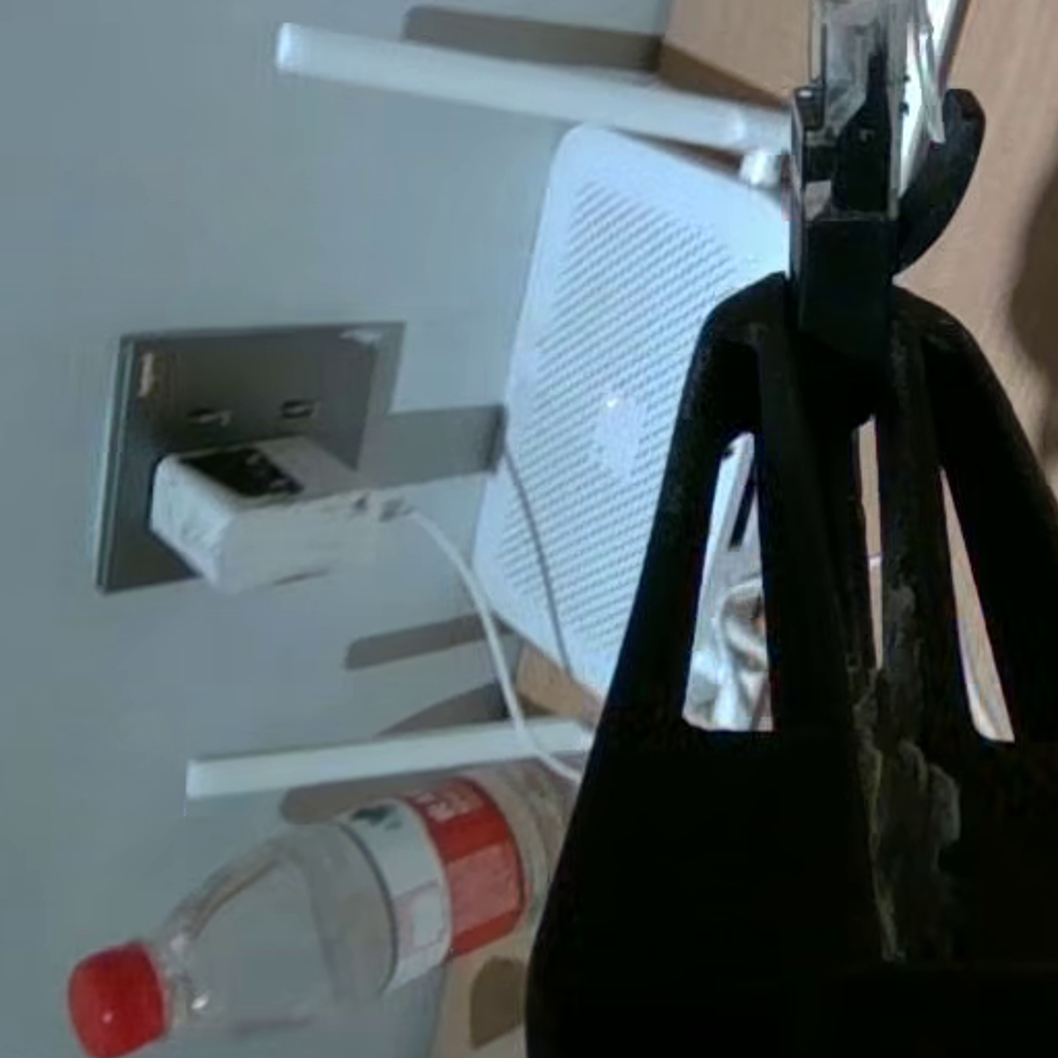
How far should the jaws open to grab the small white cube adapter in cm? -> Maybe 4.8 centimetres.
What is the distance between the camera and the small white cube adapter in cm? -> Estimated at 42.6 centimetres.
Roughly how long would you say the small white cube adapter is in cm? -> I'd say 7.2 centimetres.
